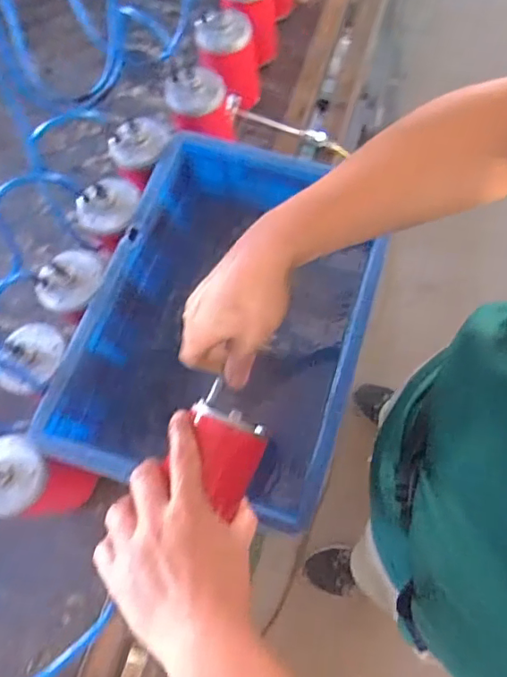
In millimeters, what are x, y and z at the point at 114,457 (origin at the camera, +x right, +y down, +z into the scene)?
(-137, 116, 546)

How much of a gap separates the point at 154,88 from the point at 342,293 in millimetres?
498

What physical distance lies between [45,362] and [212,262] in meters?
0.240

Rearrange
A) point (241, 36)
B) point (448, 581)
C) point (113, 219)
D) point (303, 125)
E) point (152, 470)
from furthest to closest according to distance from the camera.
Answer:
point (303, 125), point (241, 36), point (113, 219), point (152, 470), point (448, 581)

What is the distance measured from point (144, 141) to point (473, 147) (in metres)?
0.431

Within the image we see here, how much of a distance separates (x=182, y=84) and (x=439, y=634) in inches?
25.36

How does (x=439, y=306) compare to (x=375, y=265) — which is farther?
(x=439, y=306)

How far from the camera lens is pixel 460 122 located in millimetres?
364

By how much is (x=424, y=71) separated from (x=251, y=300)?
1.634 m

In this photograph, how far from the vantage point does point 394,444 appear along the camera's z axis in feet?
1.675

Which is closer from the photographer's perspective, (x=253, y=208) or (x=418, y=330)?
(x=253, y=208)

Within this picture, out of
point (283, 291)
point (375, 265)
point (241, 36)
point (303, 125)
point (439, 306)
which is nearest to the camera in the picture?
point (283, 291)

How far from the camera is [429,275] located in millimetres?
1457

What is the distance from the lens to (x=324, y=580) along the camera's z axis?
4.122ft

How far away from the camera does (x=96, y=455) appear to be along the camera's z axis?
539 millimetres

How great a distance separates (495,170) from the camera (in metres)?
0.378

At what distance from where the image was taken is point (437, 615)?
1.267 ft

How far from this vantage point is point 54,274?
57.8cm

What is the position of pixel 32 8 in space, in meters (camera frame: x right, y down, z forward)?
(-0.401, -0.606, 0.930)

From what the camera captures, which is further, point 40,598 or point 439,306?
point 439,306

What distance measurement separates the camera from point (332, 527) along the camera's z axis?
1346 mm

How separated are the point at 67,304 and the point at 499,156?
46.8 centimetres

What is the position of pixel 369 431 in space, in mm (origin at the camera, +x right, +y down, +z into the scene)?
(321, 247, 1406)
